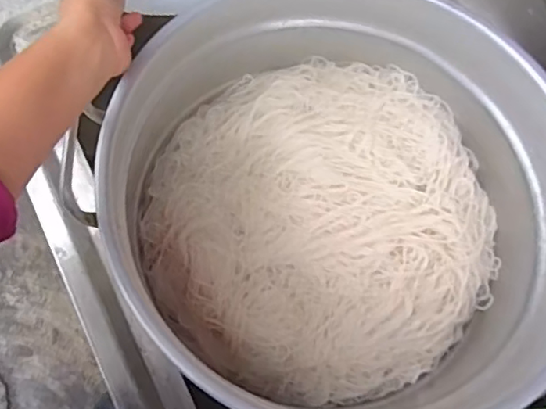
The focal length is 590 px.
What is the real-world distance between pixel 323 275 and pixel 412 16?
0.965 feet

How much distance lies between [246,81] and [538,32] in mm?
325

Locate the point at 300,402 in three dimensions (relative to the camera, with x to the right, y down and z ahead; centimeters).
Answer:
(2.4, 21.1, 67.4)

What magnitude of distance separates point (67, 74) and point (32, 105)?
1.52 inches

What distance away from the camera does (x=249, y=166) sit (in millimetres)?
702

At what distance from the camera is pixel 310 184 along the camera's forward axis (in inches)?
26.57

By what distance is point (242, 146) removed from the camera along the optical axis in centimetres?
71.1

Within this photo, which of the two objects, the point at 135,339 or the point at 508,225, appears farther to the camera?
the point at 508,225

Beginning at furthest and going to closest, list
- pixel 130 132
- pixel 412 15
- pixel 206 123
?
1. pixel 206 123
2. pixel 412 15
3. pixel 130 132

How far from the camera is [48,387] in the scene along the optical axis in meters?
1.286

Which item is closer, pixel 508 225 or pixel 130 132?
pixel 130 132

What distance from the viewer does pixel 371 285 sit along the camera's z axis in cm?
65.8

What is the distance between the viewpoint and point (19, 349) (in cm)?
129.0

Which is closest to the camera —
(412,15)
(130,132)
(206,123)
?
(130,132)

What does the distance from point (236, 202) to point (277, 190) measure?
0.168 feet

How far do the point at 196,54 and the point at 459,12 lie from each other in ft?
0.903

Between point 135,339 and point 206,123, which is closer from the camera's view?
point 135,339

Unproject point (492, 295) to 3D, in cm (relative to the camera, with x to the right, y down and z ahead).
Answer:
(22.6, 9.3, 69.0)

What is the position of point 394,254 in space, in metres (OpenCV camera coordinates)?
(0.123, 0.050, 0.668)

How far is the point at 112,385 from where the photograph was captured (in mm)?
567

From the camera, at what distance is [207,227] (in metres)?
0.688

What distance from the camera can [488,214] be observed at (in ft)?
2.339

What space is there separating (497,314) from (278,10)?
15.31 inches
